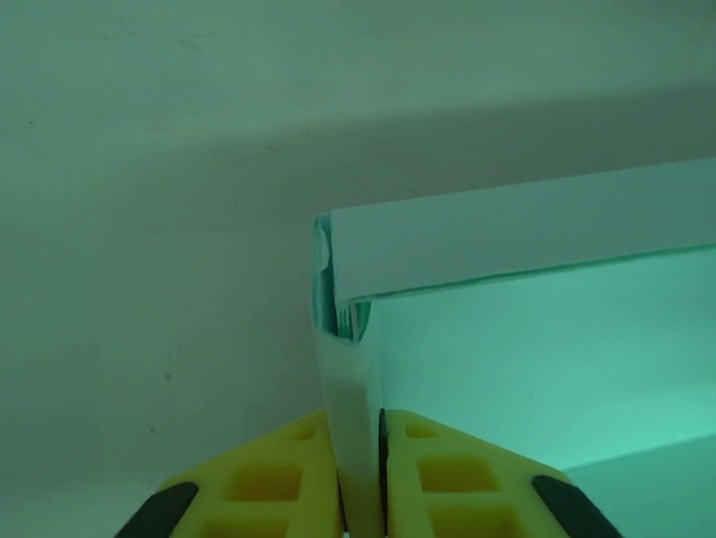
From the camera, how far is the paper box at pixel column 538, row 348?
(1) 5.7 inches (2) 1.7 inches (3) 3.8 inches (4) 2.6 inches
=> 1
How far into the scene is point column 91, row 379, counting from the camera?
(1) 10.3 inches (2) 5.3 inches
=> 2
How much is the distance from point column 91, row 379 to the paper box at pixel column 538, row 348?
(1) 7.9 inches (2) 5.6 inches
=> 2
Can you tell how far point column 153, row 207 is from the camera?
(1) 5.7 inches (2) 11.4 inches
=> 1
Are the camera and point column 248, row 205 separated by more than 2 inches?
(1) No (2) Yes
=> 2
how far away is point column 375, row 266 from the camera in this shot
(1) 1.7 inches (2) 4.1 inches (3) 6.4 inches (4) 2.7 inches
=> 4
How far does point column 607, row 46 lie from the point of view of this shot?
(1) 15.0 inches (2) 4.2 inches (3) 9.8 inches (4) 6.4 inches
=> 4
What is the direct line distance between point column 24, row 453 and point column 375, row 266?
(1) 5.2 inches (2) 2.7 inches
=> 1
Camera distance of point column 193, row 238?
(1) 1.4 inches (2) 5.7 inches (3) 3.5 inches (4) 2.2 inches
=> 2
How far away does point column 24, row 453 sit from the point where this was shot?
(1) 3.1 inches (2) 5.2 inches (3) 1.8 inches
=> 2
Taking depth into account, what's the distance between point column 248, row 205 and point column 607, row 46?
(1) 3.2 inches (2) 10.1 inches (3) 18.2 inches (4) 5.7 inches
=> 4
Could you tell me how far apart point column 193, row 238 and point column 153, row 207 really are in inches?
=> 0.7 inches.
